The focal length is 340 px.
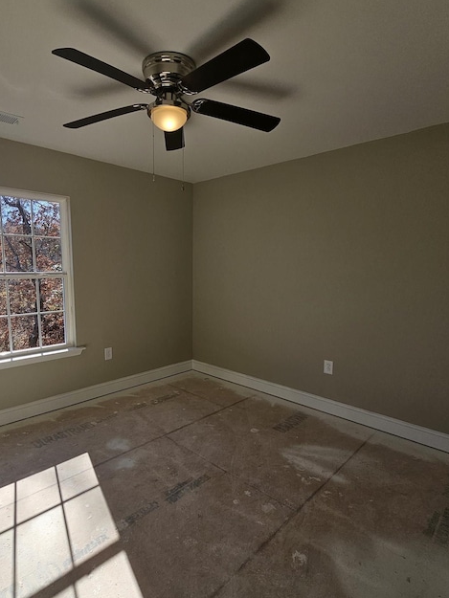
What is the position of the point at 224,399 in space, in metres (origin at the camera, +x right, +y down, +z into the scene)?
(-0.02, 1.08, 3.58)

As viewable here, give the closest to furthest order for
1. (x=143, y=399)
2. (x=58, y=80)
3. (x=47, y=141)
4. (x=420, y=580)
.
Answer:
(x=420, y=580) → (x=58, y=80) → (x=47, y=141) → (x=143, y=399)

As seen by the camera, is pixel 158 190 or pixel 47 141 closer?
pixel 47 141

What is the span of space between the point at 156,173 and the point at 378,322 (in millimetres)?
2795

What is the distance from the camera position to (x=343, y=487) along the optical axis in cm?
221

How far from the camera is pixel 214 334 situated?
4.29 meters

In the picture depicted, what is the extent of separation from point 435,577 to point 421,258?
6.83ft

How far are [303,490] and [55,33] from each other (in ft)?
9.31

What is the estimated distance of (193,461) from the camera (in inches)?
94.6

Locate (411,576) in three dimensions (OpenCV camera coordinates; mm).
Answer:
(860, 1297, 1613)

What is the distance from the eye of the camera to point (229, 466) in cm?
238

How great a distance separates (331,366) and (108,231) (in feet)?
8.63

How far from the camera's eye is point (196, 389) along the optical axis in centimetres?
383

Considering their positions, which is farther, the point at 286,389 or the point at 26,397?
the point at 286,389

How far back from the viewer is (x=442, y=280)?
2.74 m

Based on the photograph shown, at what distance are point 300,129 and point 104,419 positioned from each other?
296 cm

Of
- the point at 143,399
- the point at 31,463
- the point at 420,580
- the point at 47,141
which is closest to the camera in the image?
the point at 420,580

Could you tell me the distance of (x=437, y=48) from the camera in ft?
5.88

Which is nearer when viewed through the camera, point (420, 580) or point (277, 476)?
point (420, 580)

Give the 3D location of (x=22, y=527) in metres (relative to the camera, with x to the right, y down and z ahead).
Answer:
(-1.10, 1.24, 1.69)

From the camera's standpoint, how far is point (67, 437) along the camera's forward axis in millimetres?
2629

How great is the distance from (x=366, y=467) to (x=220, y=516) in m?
1.18

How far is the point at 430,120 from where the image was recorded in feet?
8.64
